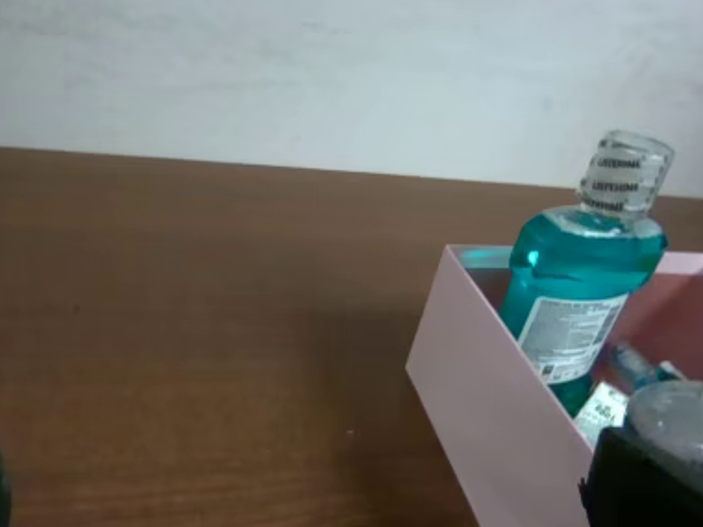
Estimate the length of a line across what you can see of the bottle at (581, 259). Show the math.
True size ≈ 6.3 cm
Edge pixels: (522, 228), (635, 288)
Size in pixels = sqrt((635 - 522)^2 + (288 - 228)^2) = 128 px
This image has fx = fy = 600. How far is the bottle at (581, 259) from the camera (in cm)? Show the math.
Distance = focal length * true size / size in pixels = 600 * 6.3 / 128 = 29.5 cm
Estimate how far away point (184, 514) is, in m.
0.271
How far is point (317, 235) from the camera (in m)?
0.520
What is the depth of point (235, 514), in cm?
27.5
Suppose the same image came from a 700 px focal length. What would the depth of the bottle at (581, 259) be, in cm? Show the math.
Distance = focal length * true size / size in pixels = 700 * 6.3 / 128 = 34.5 cm
